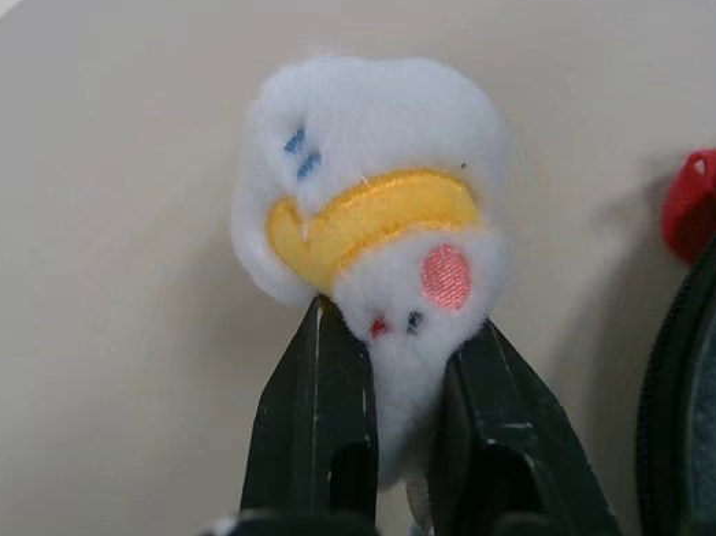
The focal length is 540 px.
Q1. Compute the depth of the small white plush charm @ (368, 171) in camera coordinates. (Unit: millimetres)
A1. 77 millimetres.

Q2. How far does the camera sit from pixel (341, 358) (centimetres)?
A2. 7.2 centimetres.

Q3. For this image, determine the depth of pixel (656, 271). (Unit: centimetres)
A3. 13.4 centimetres.

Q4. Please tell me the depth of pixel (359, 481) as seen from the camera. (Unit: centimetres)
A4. 6.4 centimetres.

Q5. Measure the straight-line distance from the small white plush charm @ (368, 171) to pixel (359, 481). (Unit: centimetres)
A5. 4.1 centimetres.

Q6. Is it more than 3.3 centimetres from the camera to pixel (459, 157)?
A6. Yes.

